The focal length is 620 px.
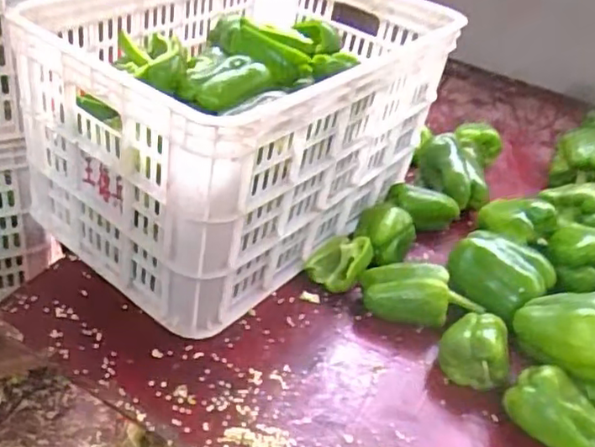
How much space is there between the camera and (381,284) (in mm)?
780

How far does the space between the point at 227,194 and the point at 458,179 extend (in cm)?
49.2

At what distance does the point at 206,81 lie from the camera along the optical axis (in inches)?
26.40

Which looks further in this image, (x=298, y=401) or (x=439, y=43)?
(x=439, y=43)

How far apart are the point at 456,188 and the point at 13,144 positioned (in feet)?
2.146

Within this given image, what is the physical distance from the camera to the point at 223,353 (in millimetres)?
706

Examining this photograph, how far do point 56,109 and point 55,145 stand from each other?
0.056 meters

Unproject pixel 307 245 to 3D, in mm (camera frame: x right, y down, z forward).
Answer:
(11, 28, 832)

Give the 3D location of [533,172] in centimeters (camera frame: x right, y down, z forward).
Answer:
(47.9, -10.8, 134.8)

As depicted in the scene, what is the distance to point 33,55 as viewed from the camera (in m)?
0.647

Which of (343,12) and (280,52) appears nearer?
(280,52)

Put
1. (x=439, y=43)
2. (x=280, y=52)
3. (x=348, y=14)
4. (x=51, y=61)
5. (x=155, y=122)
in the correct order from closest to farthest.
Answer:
(x=155, y=122) < (x=51, y=61) < (x=280, y=52) < (x=439, y=43) < (x=348, y=14)

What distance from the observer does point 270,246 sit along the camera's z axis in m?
0.719

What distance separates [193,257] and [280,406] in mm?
181

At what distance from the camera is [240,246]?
0.669m

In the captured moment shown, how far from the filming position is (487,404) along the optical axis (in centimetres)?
71.5

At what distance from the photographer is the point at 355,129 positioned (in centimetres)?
74.5

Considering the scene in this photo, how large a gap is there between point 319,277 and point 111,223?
0.904 feet

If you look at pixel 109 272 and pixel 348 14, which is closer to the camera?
pixel 109 272

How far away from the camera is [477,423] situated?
2.290ft

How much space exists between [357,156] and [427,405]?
0.982 ft

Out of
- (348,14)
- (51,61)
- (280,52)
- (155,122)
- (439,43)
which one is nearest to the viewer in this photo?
(155,122)

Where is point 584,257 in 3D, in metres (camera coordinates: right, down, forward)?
(0.335, 0.038, 0.785)
